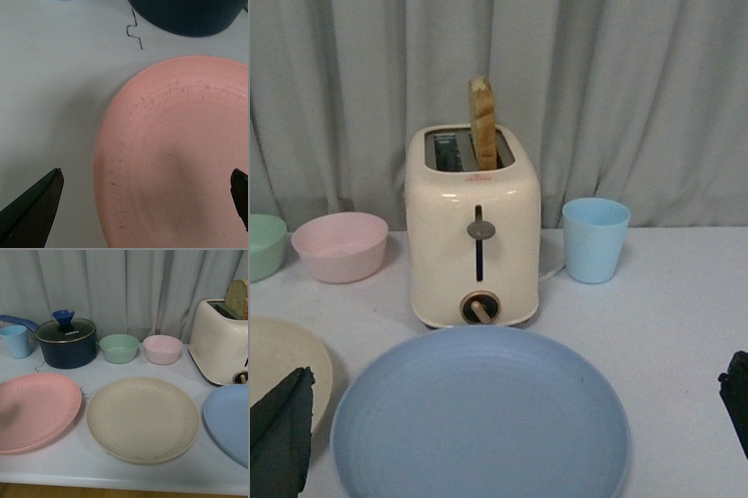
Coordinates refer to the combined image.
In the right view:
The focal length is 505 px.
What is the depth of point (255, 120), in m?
0.62
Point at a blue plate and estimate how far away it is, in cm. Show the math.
Position in the image: (480, 442)
Endpoints: (331, 440), (629, 440)
Apparent size = 629 − 331 = 298 px
Real size ≈ 22.1 cm
Distance from the camera = focal length × real size / apparent size = 505 × 22.1 / 298 = 37.5 cm
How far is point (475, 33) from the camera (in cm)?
56.0
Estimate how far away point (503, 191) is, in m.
0.45
